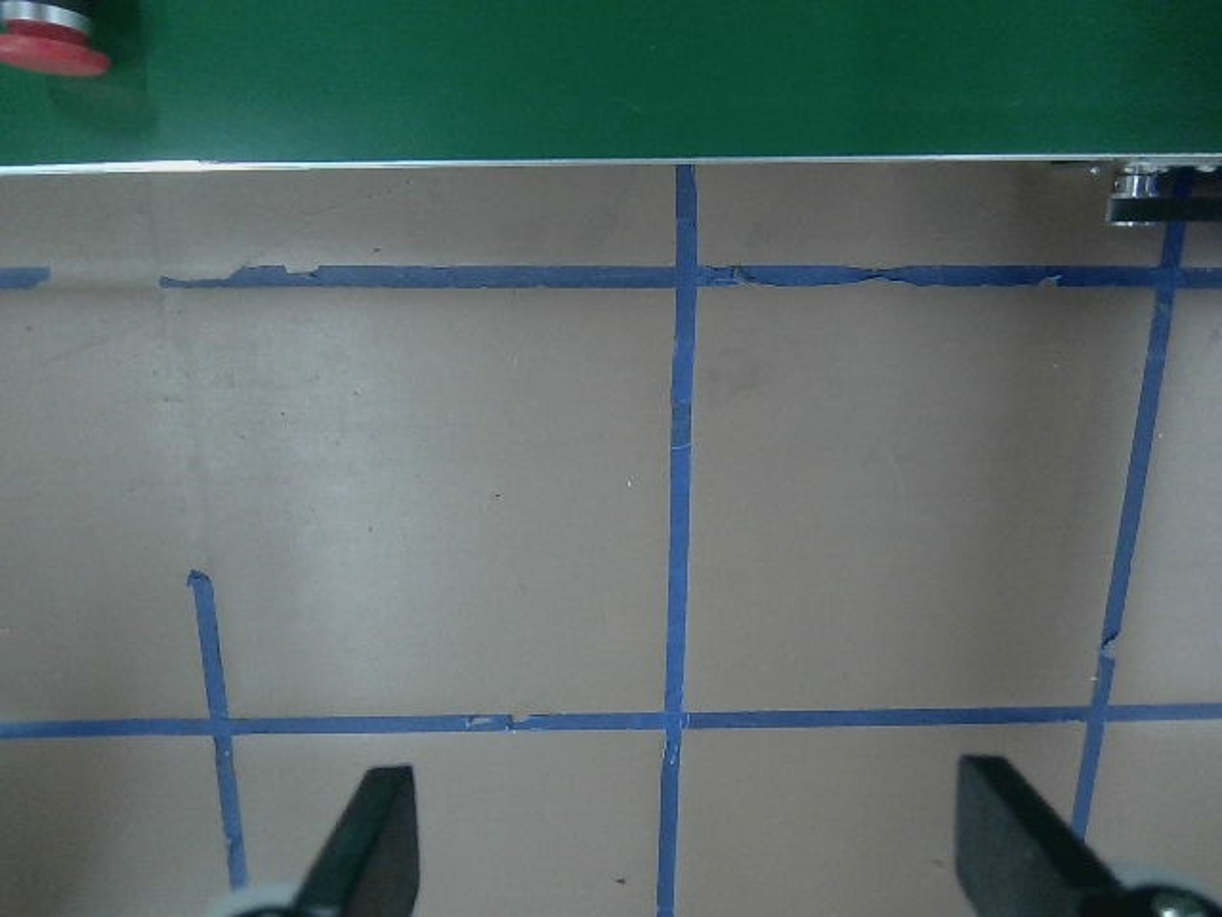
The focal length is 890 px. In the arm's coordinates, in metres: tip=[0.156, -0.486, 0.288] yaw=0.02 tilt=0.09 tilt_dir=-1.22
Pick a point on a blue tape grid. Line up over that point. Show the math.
Blue tape grid: pixel (690, 276)
Going straight down, the gripper lands at: (623, 462)
Offset right in the image ≈ 0.034 m
Offset up in the image ≈ 0.091 m
Image right, in the arm's axes = (cos(yaw), sin(yaw)) = (cos(0.02), sin(0.02)) = (1.000, 0.020)
Image up, in the arm's axes = (-sin(yaw), cos(yaw)) = (-0.020, 1.000)
Move = offset right × image right + offset up × image up = 0.034 × (1.000, 0.020) + 0.091 × (-0.020, 1.000) = (0.032, 0.092) m
Target = tip + move = (0.156, -0.486) + (0.032, 0.092) = (0.188, -0.394) m
Distance to move = √(0.032² + 0.092²) = 0.097 m
Lined up before the move (within 0.02 m)? 0.097 ≥ 0.02, so no
